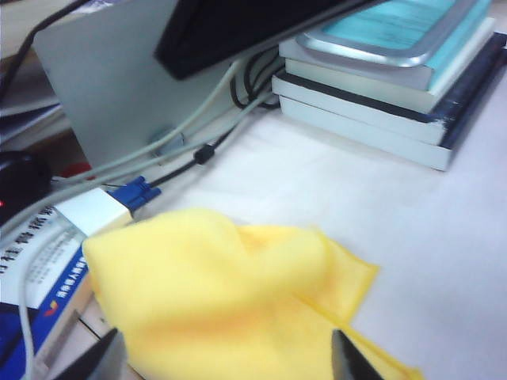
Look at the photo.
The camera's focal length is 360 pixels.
> Is the white adapter seen at (91, 213) left or right of the robot hand? Answer in JSON.
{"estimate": "left"}
> Along the approach direction, how far must the gripper still advance to reach the white adapter seen at (91, 213)? Measure in inches. Answer in JSON.
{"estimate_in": 7.6}
> Along the line the hand is pointing, how far ahead of the fingertips does the rag seen at (229, 302) lie? Measure in inches. Answer in JSON.
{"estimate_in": 4.2}
